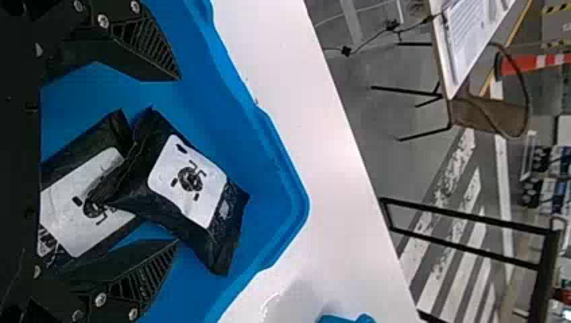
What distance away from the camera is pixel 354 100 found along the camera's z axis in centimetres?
178.7

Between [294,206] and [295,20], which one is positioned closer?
[294,206]

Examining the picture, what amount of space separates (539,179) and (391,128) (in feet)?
21.09

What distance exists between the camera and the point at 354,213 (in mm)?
496

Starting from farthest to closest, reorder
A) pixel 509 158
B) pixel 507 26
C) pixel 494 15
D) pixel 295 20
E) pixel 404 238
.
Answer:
1. pixel 509 158
2. pixel 507 26
3. pixel 404 238
4. pixel 494 15
5. pixel 295 20

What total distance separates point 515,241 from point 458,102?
5.12 m

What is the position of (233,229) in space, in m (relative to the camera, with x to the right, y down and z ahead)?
(-0.049, 0.065, 0.274)

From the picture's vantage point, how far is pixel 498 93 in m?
4.12

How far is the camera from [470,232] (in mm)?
3778

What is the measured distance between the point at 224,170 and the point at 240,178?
0.02 meters

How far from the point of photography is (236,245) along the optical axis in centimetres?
27.7

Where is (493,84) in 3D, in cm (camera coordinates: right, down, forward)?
(282.6, -104.1, 392.8)

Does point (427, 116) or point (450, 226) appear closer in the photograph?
point (427, 116)

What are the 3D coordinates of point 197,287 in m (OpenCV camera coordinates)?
(-0.079, 0.113, 0.258)

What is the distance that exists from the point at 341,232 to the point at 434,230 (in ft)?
9.32

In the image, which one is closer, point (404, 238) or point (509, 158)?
point (404, 238)

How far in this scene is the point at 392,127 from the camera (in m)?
2.13

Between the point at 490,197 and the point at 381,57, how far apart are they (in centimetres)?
363.9

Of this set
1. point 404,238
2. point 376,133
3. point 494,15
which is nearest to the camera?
point 494,15

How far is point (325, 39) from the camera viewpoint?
156.4 cm

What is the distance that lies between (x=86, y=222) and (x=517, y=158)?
7139 millimetres

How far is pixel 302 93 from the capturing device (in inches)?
15.13

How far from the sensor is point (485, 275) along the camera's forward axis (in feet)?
14.75
